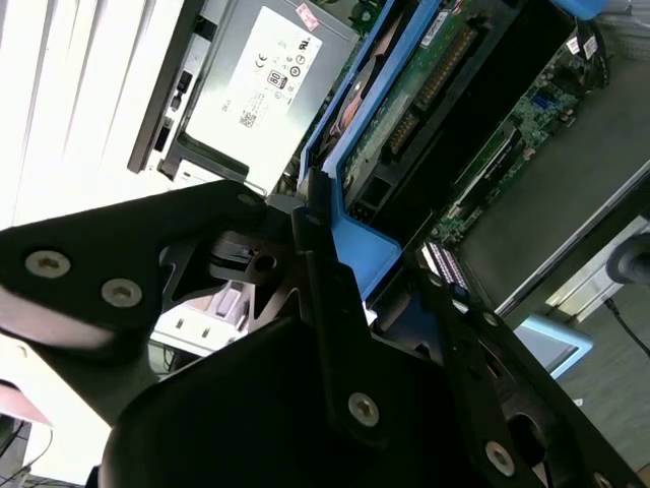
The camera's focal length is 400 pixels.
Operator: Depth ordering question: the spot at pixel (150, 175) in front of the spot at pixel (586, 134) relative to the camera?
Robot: Yep
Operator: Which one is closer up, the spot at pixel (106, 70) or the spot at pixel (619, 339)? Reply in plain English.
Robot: Out of the spot at pixel (106, 70) and the spot at pixel (619, 339), closest to the camera is the spot at pixel (106, 70).
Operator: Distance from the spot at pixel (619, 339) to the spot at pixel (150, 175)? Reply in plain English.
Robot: The 3D distance between the spot at pixel (150, 175) and the spot at pixel (619, 339) comes to 218.5 centimeters.
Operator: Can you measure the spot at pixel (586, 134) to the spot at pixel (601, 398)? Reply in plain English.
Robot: Measured in 3D, the distance from the spot at pixel (586, 134) to the spot at pixel (601, 398) is 223.9 centimeters.
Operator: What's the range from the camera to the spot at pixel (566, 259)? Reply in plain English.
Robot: The distance between the lens and the spot at pixel (566, 259) is 33.5 centimeters.
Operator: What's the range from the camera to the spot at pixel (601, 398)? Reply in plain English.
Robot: In this image, the depth of the spot at pixel (601, 398) is roughly 205.2 centimeters.
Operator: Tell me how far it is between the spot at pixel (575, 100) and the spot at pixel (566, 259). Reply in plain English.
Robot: The spot at pixel (575, 100) and the spot at pixel (566, 259) are 18.8 centimeters apart.
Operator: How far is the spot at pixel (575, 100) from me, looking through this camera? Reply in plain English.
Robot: By my estimate, the spot at pixel (575, 100) is 41.2 centimeters from the camera.
